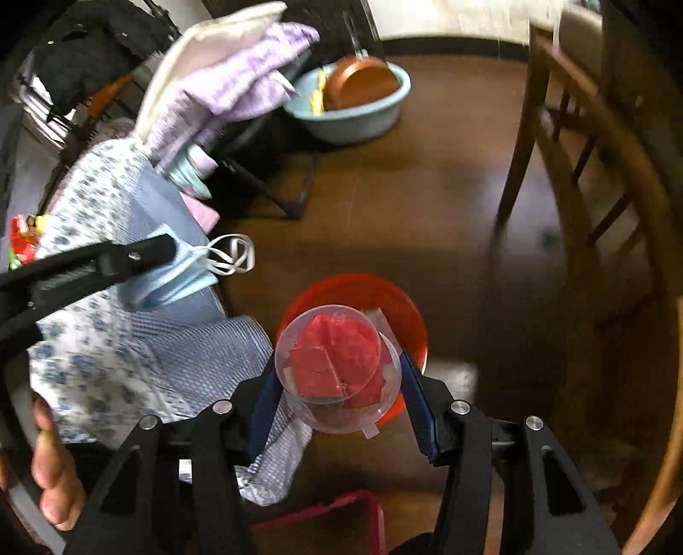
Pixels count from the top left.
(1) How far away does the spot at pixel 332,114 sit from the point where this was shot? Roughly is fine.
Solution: About 57cm
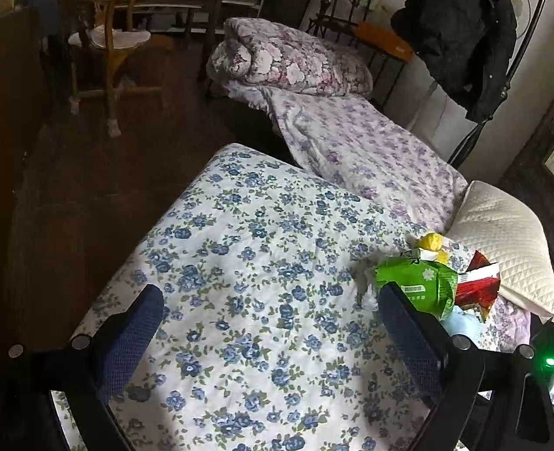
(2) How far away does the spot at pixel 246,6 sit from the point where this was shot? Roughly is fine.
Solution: About 245cm
